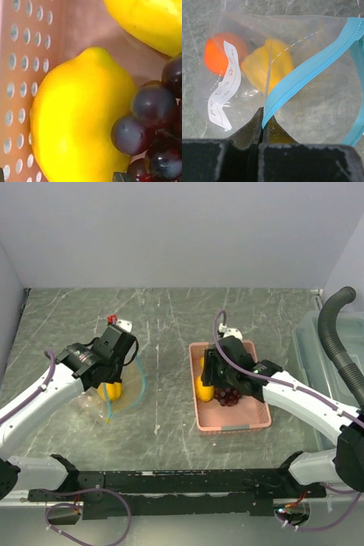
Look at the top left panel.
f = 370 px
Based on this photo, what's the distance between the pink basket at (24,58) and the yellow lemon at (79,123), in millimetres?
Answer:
44 mm.
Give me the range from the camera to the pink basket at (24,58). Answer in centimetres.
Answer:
19.6 cm.
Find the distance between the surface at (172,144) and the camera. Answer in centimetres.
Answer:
17.6 cm.
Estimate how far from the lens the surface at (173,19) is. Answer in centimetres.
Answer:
18.9 cm.
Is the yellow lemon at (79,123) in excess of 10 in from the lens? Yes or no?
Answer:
No.
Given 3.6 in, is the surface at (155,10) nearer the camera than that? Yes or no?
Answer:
No.
